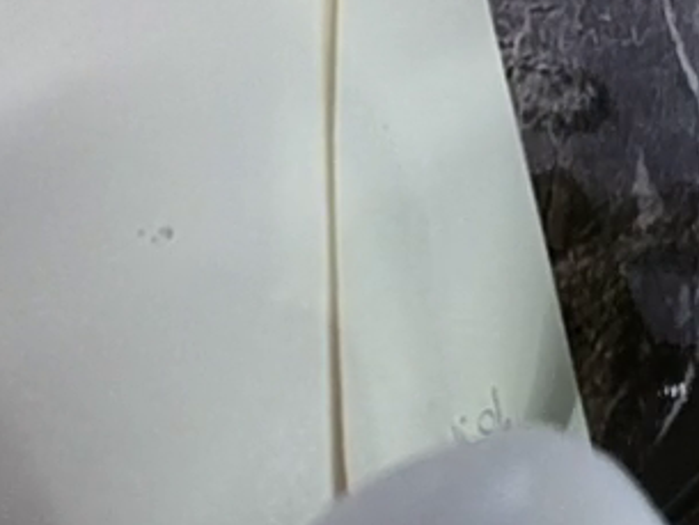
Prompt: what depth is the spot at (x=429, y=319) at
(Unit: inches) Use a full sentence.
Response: The depth of the spot at (x=429, y=319) is 3.9 inches.

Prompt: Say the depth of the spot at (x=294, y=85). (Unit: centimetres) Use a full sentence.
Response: In camera coordinates, the spot at (x=294, y=85) has a depth of 8.5 centimetres.

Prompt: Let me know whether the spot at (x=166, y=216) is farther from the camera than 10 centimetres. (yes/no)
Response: No.

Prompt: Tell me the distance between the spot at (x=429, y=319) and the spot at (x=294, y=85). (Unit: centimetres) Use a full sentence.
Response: In the real scene, the spot at (x=429, y=319) and the spot at (x=294, y=85) are separated by 3.4 centimetres, point to point.

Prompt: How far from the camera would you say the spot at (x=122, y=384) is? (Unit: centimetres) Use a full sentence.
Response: The spot at (x=122, y=384) lies at roughly 7.2 centimetres from the camera.

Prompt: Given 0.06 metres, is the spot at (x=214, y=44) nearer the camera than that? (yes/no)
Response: No.

